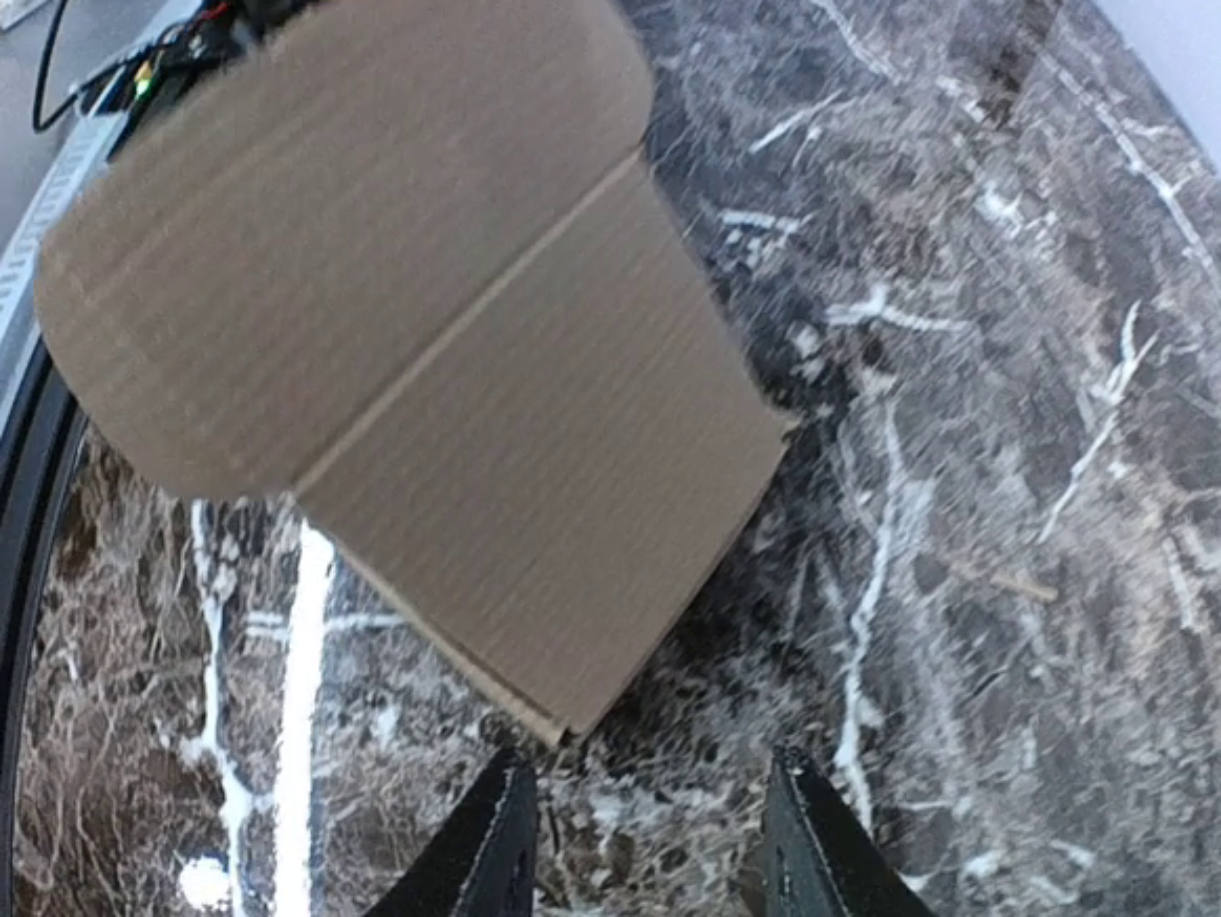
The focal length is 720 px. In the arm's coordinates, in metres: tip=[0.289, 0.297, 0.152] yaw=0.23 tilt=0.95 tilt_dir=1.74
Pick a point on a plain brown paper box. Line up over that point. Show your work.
Plain brown paper box: pixel (389, 286)
Where the gripper would land: (622, 778)
Offset right in the picture ≈ -0.048 m
Offset up in the picture ≈ 0.079 m
Picture right, in the arm's axes = (cos(yaw), sin(yaw)) = (cos(0.23), sin(0.23)) = (0.974, 0.228)
Picture up, in the arm's axes = (-sin(yaw), cos(yaw)) = (-0.228, 0.974)
Move = offset right × picture right + offset up × picture up = -0.048 × (0.974, 0.228) + 0.079 × (-0.228, 0.974) = (-0.065, 0.066) m
Target = tip + move = (0.289, 0.297) + (-0.065, 0.066) = (0.224, 0.363) m
Length of the move = √((-0.065)² + 0.066²) = 0.093 m
Lined up already (within 0.02 m)? 0.093 ≥ 0.02, so no
